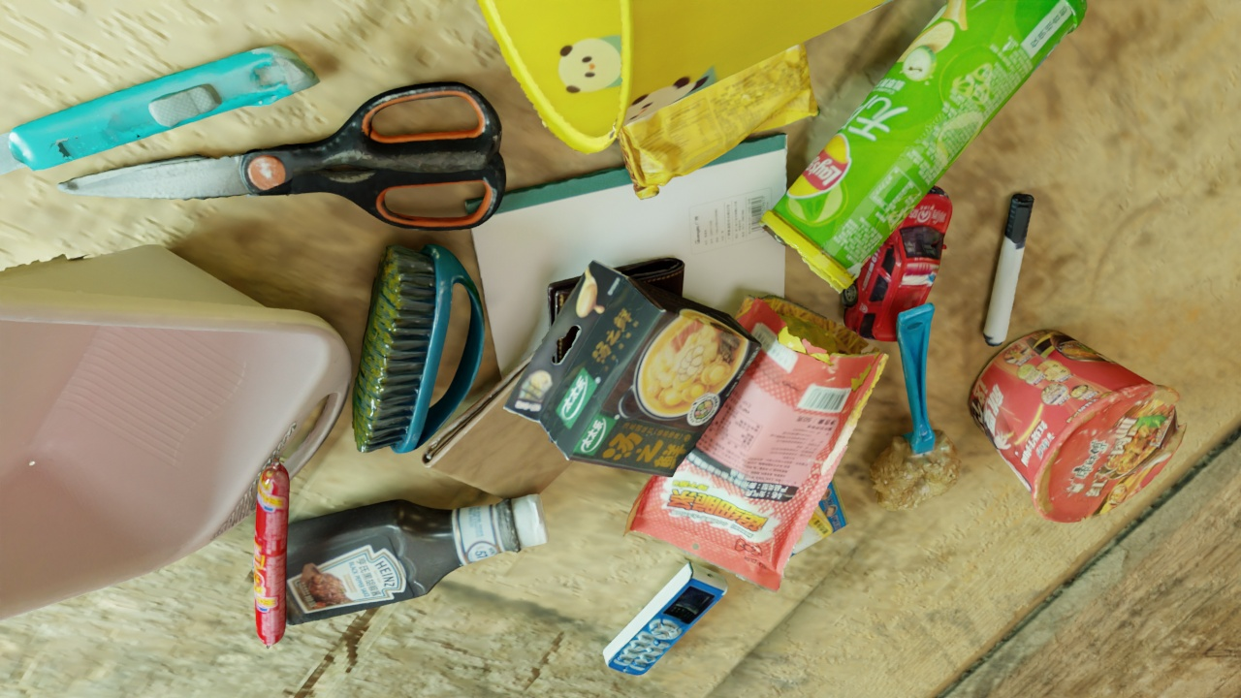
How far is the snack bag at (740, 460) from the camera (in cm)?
63.5
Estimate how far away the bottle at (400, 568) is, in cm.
62.3
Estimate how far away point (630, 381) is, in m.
0.538
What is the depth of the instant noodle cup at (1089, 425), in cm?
73.6
